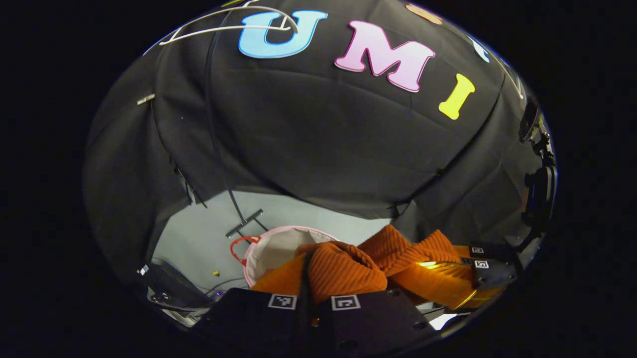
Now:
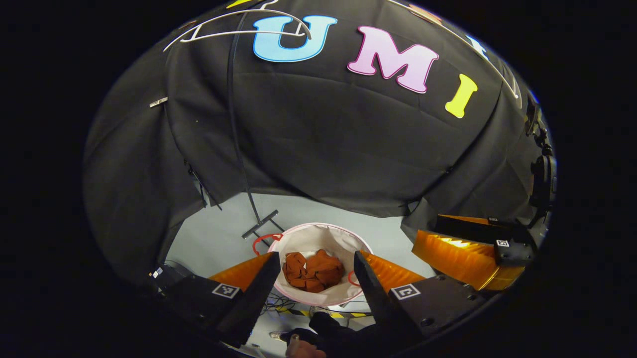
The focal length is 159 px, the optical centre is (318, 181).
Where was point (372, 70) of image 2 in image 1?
[361, 67]
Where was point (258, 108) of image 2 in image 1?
[241, 105]
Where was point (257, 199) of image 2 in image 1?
[241, 197]
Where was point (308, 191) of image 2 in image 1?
[294, 190]
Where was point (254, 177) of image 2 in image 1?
[239, 175]
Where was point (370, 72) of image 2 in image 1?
[358, 68]
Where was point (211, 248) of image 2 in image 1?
[196, 246]
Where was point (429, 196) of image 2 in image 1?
[418, 198]
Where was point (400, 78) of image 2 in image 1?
[391, 76]
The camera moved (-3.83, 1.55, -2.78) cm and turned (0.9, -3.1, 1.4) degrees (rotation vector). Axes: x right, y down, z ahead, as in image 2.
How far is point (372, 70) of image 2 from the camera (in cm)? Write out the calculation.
Match in image 1: (361, 67)
Lens distortion: too large to triangulate
Depth by eye ~ 42.3 cm
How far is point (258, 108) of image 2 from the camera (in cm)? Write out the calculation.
Match in image 1: (241, 105)
Lens distortion: too large to triangulate
Depth by eye ~ 60.5 cm
